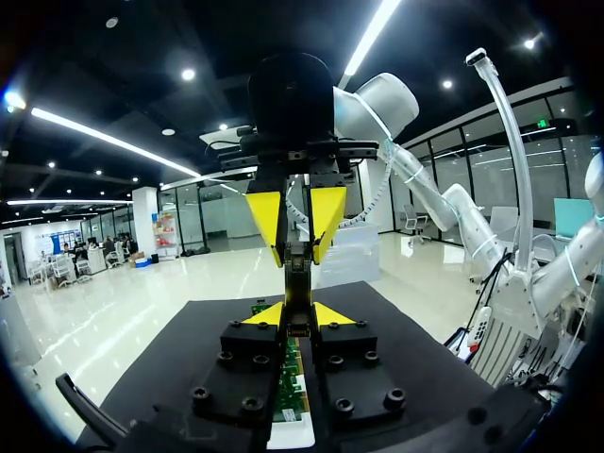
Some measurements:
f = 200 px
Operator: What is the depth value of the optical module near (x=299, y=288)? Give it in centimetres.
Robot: About 10.1cm.
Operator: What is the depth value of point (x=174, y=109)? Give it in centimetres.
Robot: About 199.7cm.
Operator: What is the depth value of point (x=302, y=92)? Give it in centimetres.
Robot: About 13.2cm.
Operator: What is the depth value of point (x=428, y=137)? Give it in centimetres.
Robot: About 356.4cm.
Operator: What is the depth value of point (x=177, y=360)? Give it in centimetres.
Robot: About 31.3cm.
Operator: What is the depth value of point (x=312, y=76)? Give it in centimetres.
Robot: About 12.1cm.
